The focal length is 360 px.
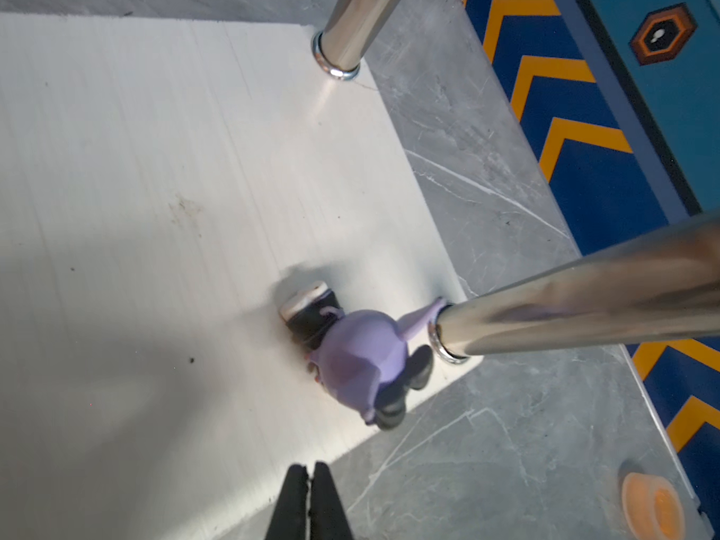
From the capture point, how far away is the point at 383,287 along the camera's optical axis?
18.0 centimetres

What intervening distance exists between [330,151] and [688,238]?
0.138 m

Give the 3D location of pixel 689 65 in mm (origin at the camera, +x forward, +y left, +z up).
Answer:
(384, -301, 177)

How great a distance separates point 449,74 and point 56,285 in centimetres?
38.6

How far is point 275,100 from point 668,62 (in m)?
0.413

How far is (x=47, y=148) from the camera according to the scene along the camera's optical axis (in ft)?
0.382

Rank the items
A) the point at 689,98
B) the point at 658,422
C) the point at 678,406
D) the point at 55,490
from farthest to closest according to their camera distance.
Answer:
the point at 678,406, the point at 658,422, the point at 689,98, the point at 55,490

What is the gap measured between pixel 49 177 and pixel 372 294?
138 mm

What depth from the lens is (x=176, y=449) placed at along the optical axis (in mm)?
113

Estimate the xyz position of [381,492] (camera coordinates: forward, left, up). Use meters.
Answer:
(0.219, -0.012, -0.128)

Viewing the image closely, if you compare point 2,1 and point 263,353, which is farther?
point 2,1

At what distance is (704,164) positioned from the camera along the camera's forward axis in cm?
39.4

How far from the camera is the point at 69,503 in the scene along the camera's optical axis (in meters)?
0.094

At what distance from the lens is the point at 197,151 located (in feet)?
0.483

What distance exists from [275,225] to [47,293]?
0.088 meters

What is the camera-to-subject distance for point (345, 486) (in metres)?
0.208

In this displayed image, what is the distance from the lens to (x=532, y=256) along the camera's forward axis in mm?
370

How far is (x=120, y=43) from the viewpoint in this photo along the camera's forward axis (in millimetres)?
142

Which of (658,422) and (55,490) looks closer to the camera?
(55,490)

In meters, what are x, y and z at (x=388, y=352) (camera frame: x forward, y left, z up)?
(0.125, -0.009, -0.027)

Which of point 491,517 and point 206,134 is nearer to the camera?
point 206,134

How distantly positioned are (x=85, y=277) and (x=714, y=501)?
25.51 inches

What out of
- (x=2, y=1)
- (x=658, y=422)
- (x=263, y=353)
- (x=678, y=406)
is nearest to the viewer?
(x=263, y=353)
